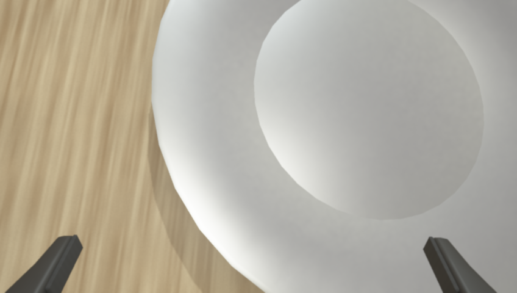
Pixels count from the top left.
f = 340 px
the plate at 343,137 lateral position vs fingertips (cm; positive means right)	5.3
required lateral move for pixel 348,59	right
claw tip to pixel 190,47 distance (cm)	12.8
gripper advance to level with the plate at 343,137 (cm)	10.5
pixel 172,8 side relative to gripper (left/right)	left
